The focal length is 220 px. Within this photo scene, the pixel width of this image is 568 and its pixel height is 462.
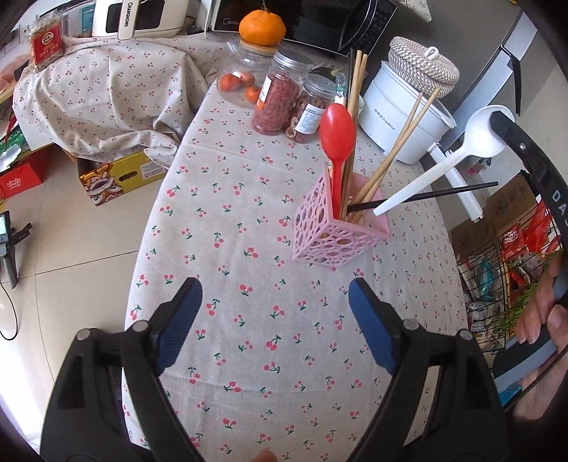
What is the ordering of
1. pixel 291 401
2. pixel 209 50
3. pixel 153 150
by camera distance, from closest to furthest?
pixel 291 401 < pixel 209 50 < pixel 153 150

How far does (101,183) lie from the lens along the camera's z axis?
16.37 inches

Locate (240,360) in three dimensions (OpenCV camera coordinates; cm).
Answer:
(-3.2, 13.0, 17.7)

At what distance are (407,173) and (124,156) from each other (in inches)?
27.09

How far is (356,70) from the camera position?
139mm

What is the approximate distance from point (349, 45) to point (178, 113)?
45.3 cm

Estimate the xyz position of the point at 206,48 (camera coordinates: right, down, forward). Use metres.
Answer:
(-0.142, -0.363, 0.328)

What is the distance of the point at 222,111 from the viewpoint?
0.33m

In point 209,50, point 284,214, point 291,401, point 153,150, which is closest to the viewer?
point 291,401

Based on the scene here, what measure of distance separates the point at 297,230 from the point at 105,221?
1.712ft

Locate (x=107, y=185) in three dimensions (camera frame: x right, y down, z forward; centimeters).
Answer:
(-43.1, -9.9, 43.5)

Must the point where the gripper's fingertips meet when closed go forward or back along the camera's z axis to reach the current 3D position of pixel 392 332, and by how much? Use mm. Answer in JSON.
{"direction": "back", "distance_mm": 63}

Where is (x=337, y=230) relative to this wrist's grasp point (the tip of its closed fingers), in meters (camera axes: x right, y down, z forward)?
(0.054, -0.029, 0.051)

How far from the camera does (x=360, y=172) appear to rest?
0.37 m

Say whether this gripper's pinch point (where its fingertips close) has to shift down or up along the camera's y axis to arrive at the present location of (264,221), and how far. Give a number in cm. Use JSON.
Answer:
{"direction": "up", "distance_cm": 3.7}

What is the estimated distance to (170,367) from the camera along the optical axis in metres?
0.15

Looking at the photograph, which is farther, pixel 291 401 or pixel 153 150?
pixel 153 150

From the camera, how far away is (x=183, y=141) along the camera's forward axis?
284 mm

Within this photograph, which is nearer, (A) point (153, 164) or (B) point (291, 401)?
(B) point (291, 401)

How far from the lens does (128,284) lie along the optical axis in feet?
1.37

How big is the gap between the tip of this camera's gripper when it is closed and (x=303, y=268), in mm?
122

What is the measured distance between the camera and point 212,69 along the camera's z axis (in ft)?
1.29

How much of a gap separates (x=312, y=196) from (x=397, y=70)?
1.119 ft

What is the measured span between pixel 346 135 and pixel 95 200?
61.3 cm

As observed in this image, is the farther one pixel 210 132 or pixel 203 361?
pixel 210 132

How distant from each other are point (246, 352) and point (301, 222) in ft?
0.50

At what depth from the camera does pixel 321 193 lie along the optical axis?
207 millimetres
